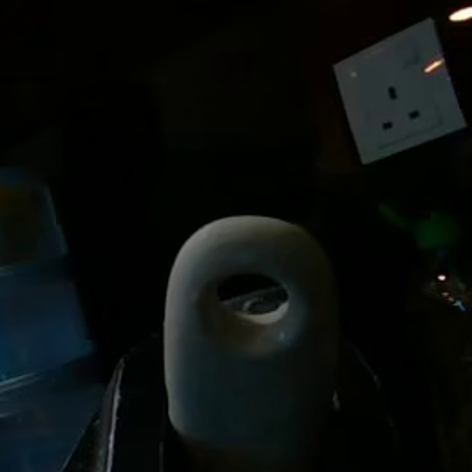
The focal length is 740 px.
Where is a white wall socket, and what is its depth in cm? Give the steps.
Pixel: (400, 103)
Edges: (343, 109), (448, 74)
Size in pixels = sqrt((448 - 343)^2 + (109 - 74)^2) = 111 px
True size: about 8.4 cm
Distance from the camera = focal length * true size / size in pixels = 740 * 8.4 / 111 = 56.0 cm
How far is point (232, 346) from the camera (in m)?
0.07
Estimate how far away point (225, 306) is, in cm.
7.4
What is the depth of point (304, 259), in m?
0.07
